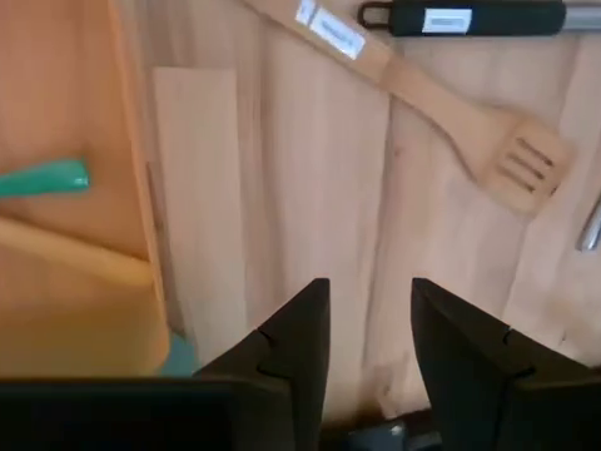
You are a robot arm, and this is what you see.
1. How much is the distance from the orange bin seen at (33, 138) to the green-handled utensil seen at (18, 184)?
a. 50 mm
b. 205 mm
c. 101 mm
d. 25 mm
d
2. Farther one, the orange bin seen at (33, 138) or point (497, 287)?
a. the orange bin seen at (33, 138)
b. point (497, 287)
b
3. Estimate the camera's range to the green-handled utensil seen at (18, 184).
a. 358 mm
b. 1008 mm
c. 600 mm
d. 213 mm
d
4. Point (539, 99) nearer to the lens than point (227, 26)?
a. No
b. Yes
a
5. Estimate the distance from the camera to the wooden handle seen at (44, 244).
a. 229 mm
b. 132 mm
a
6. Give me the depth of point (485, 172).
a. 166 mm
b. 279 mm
b
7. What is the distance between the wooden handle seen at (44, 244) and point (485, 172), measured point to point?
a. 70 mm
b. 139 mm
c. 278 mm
c
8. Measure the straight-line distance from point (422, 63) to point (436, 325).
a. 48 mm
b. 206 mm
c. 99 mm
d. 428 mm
b
